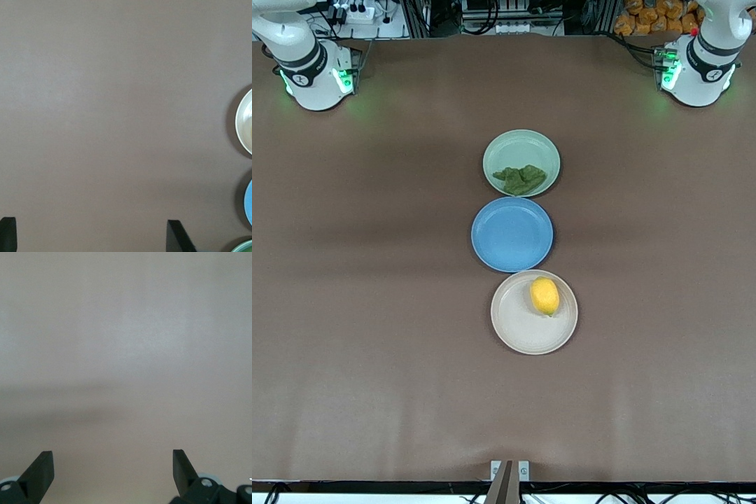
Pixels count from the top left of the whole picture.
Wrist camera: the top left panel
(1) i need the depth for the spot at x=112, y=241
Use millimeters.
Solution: 654mm.
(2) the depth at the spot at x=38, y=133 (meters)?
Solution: 0.634m.
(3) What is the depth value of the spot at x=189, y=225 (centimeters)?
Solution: 65.8cm.
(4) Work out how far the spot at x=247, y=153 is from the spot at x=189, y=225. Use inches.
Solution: 9.2in.
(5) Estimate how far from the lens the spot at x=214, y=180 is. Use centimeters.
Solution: 65.4cm.
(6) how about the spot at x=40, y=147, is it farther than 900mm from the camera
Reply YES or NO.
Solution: NO.
